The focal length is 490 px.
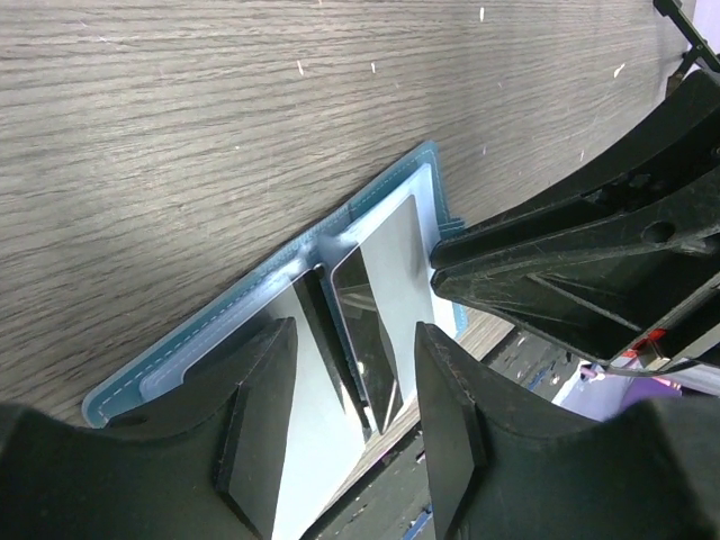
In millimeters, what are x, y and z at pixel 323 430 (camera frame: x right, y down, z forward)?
(-13, 58, 175)

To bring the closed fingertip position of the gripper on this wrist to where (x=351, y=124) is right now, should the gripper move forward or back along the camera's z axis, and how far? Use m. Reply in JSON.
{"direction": "forward", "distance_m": 0.020}

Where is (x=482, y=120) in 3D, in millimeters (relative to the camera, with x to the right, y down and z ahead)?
(60, -73, 237)

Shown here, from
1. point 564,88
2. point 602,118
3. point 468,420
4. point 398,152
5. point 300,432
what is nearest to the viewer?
point 468,420

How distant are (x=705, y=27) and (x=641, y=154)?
0.571 m

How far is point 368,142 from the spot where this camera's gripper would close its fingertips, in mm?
71

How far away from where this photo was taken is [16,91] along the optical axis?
0.313ft

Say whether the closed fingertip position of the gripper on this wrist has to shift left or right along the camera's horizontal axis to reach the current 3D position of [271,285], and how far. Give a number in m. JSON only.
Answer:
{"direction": "left", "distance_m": 0.024}

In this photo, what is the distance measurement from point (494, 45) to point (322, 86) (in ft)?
0.391

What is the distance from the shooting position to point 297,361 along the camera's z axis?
15.8 cm

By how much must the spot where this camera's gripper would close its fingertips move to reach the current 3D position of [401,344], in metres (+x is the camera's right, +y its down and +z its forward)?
(0.019, 0.011, 0.047)

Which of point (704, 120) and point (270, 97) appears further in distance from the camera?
point (704, 120)

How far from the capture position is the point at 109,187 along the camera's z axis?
0.112 m

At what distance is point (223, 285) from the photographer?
142 mm

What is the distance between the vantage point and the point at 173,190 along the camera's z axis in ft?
0.409

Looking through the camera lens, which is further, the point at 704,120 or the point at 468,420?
the point at 704,120

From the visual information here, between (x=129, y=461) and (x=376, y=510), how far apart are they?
22.0 cm

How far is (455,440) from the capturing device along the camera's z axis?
0.084 metres

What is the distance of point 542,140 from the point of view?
301mm

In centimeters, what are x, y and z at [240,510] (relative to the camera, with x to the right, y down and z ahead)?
(-2.0, 3.9, 7.9)

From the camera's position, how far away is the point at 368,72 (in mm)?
170

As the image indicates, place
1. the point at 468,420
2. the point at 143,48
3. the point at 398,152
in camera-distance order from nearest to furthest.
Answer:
1. the point at 468,420
2. the point at 143,48
3. the point at 398,152

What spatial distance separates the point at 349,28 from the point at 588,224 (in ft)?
0.352

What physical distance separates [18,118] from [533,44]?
252 mm

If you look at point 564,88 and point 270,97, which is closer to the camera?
point 270,97

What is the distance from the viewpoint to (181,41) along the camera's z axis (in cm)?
11.8

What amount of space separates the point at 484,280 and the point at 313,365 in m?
0.073
